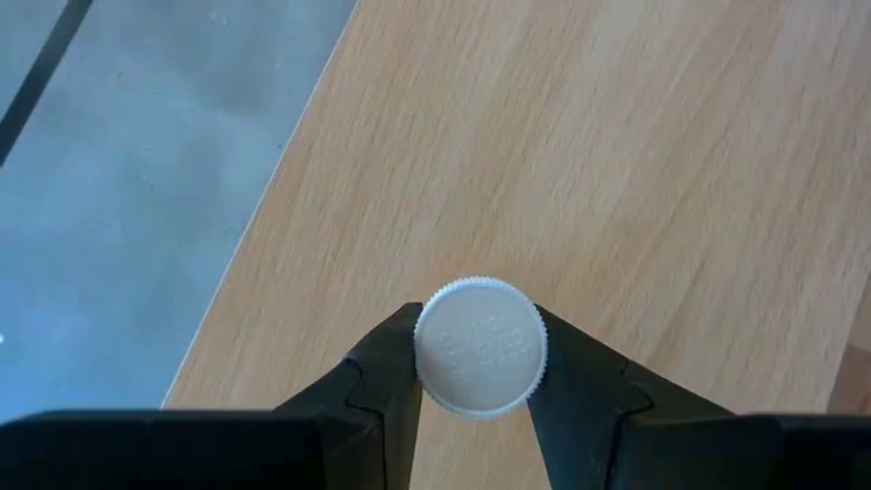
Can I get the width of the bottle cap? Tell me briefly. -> Roughly 2.4cm.
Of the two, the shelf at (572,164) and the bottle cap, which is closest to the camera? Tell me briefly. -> The bottle cap, by the look of it.
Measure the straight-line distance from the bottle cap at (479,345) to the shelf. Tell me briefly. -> Roughly 8.9cm in a straight line.
